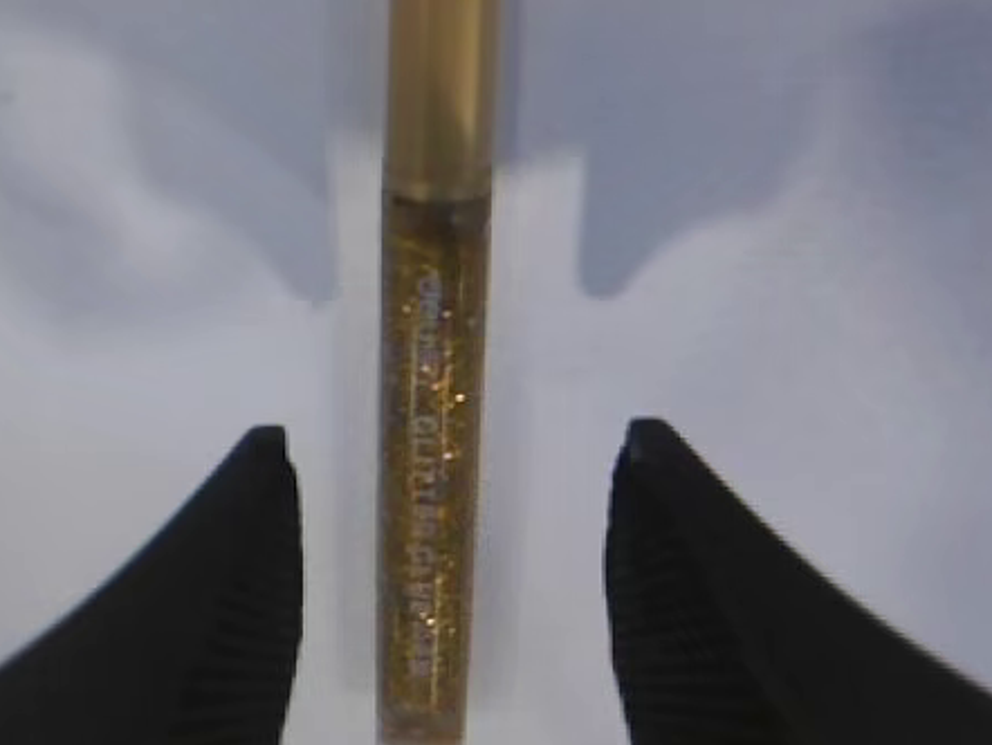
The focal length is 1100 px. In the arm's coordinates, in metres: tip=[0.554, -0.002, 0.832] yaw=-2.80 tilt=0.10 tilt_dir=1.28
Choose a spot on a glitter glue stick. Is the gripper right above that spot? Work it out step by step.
Glitter glue stick: pixel (436, 335)
Going straight down, the gripper lands at: (457, 328)
Gap right in the picture ~ -0.002 m
Gap up in the picture ~ 0.000 m
Picture right, in the arm's axes = (cos(yaw), sin(yaw)) = (cos(-2.80), sin(-2.80)) = (-0.942, -0.335)
Picture up, in the arm's axes = (-sin(yaw), cos(yaw)) = (0.335, -0.942)
Move = gap right * picture right + gap up * picture up = -0.002 * (-0.942, -0.335) + 0.000 * (0.335, -0.942) = (0.002, 0.001) m
Goal = tip + move = (0.554, -0.002) + (0.002, 0.001) = (0.556, -0.001) m
Length of the move = sqrt(0.002**2 + 0.001**2) = 0.002 m
Lined up (within 0.02 m)? 0.002 < 0.02, so yes
